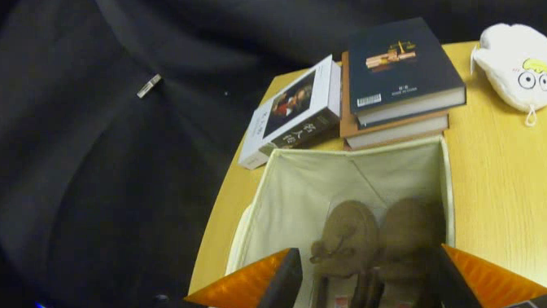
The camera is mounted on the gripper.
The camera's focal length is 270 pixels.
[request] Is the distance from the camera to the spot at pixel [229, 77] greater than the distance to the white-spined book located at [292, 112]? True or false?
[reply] true
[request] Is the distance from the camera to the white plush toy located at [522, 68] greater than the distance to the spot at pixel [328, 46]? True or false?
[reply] false
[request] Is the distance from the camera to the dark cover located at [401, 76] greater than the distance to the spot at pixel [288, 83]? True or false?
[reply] false
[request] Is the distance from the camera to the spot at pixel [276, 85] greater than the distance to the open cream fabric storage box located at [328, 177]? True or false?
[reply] true
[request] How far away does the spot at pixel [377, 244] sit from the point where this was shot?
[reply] The spot at pixel [377, 244] sits about 323 millimetres away.
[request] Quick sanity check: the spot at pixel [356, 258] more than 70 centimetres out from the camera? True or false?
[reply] false
